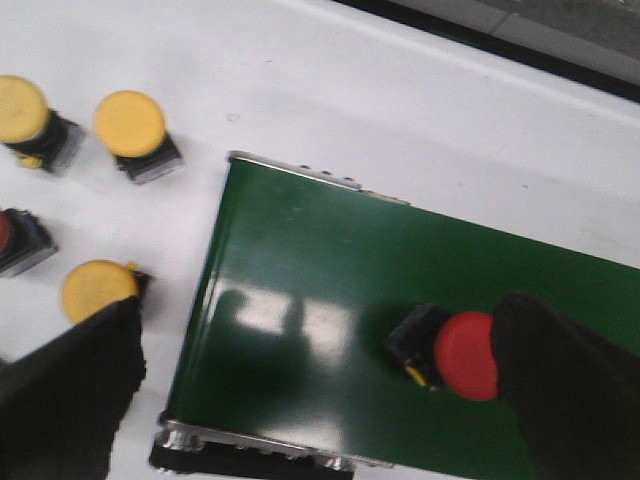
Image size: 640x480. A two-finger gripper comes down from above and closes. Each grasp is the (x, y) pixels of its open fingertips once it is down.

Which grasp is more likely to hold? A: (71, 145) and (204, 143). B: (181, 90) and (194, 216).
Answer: A

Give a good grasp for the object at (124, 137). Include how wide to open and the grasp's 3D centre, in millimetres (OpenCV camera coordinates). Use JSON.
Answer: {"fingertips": [[92, 160], [183, 117]], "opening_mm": 59, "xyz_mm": [-110, -48, 299]}

